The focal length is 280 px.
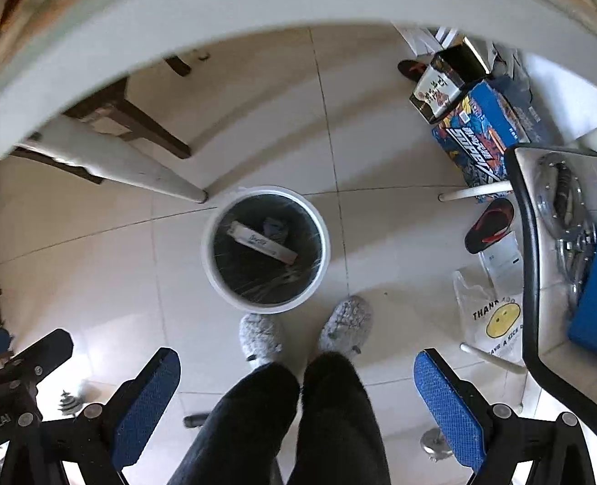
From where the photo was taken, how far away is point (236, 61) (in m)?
0.847

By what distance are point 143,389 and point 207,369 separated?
0.849 metres

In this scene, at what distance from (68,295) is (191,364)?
0.627 meters

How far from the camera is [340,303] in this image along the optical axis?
777 millimetres

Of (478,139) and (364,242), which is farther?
(364,242)

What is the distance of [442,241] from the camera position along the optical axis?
784mm

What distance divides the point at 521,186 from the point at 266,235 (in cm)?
58.2

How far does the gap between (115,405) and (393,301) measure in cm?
80.7

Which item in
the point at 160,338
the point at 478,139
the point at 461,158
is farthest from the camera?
the point at 160,338

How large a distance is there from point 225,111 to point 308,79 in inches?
11.46

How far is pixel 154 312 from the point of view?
2.716 ft

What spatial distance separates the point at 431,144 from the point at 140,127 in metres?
0.838

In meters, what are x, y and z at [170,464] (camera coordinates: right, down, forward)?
(-0.532, 0.896, 0.800)

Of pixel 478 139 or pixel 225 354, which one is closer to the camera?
pixel 478 139

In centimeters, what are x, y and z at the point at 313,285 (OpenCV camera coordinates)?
(2.9, 8.1, 53.0)

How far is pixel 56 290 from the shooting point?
864 mm

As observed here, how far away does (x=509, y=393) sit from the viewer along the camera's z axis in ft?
2.455

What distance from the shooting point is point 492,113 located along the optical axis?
0.493 meters

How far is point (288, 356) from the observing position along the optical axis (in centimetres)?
79.6

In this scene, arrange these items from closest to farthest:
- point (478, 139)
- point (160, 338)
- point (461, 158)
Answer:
point (478, 139) < point (461, 158) < point (160, 338)

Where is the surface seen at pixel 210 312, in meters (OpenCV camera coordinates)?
(-0.270, 0.211, 0.816)

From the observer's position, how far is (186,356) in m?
0.815

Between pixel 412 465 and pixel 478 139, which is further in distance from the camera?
pixel 412 465
